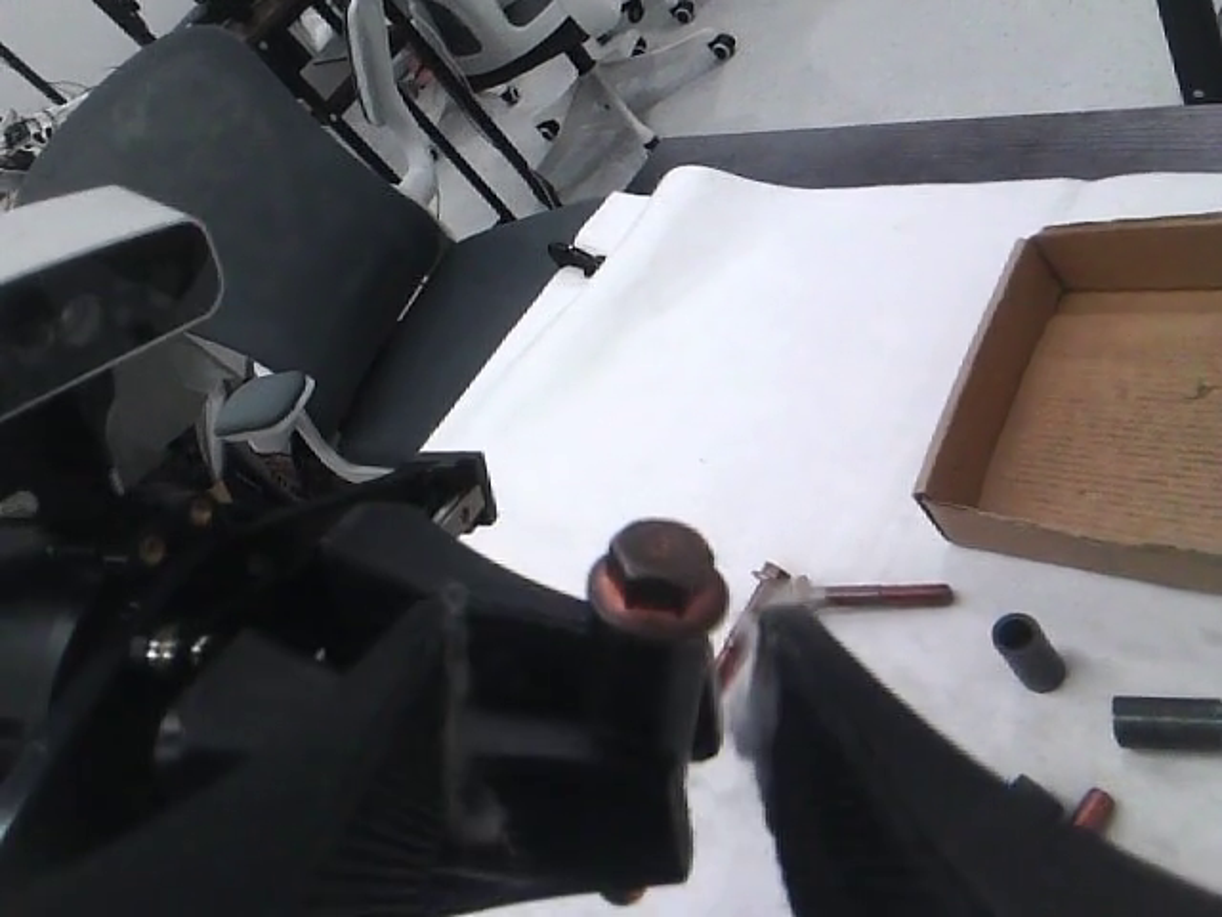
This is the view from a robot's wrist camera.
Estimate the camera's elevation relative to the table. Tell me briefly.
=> The camera is 36.9 cm above the table.
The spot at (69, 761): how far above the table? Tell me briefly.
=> The spot at (69, 761) is 30.3 cm above the table.
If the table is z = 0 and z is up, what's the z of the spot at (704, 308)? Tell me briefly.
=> Relative to the table, the height of the spot at (704, 308) is 0.0 cm.
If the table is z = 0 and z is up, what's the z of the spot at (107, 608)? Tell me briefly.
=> Measured up from the table, the spot at (107, 608) is at 30.6 cm.
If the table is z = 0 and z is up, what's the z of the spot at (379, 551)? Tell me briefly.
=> Relative to the table, the height of the spot at (379, 551) is 27.9 cm.
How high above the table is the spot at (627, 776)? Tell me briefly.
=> The spot at (627, 776) is 26.3 cm above the table.
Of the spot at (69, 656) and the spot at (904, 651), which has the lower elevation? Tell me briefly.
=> The one that's lower is the spot at (904, 651).
